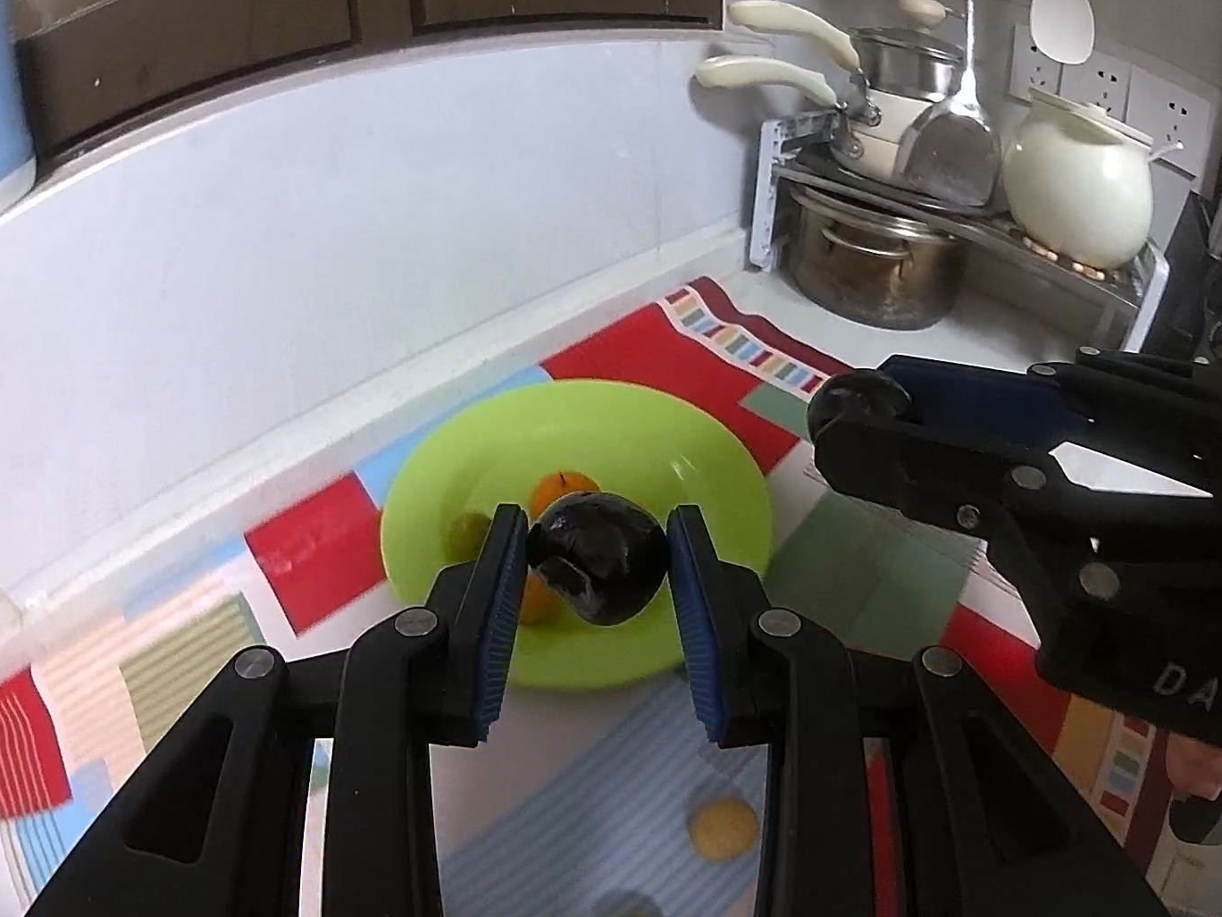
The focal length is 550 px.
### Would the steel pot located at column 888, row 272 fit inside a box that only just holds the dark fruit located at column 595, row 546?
no

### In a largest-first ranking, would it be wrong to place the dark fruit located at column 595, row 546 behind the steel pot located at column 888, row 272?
no

